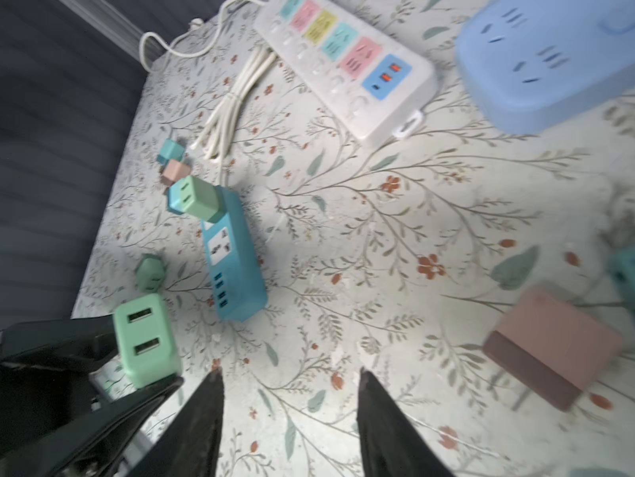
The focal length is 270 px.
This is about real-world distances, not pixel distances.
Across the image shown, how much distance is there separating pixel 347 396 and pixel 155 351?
0.15 meters

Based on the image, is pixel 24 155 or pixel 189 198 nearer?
pixel 189 198

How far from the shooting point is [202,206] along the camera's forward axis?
286 millimetres

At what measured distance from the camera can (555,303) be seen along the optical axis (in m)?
0.16

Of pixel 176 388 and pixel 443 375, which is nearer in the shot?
pixel 176 388

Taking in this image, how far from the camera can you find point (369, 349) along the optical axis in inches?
8.76

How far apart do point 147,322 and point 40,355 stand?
69 millimetres

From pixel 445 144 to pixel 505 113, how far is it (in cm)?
4.6

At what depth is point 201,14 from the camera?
0.59 m

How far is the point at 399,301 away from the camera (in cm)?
22.0

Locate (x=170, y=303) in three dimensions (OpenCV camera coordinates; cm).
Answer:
(-22.1, 9.0, 38.0)

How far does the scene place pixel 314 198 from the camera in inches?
11.30

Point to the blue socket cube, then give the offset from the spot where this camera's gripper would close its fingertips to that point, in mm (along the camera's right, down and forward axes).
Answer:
(567, 61), offset (160, -148, 80)

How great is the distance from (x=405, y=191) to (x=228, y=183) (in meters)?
0.25

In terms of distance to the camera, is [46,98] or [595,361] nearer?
[595,361]

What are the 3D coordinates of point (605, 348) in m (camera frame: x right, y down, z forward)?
(0.136, 0.049, 0.144)

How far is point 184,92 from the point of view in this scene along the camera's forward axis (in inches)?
20.76

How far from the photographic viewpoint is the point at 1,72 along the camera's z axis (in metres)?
0.47
